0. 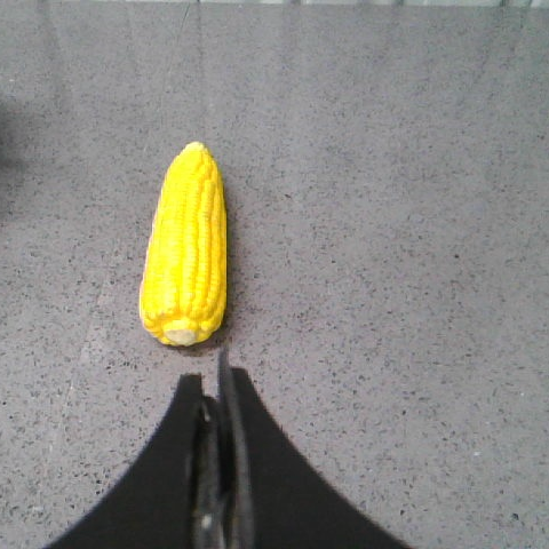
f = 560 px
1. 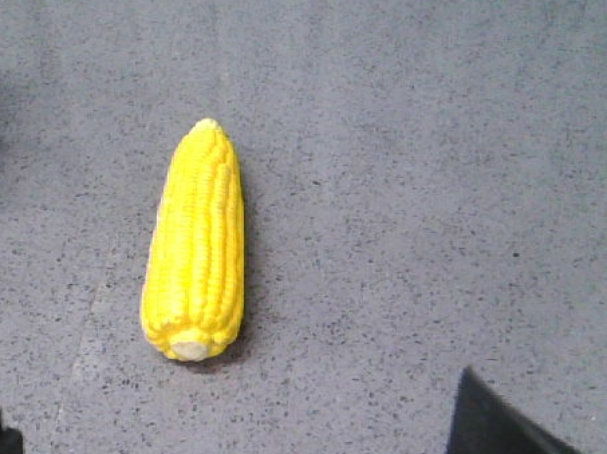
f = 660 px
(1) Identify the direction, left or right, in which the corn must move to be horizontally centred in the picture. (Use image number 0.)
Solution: Right
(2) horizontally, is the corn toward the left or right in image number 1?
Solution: Left
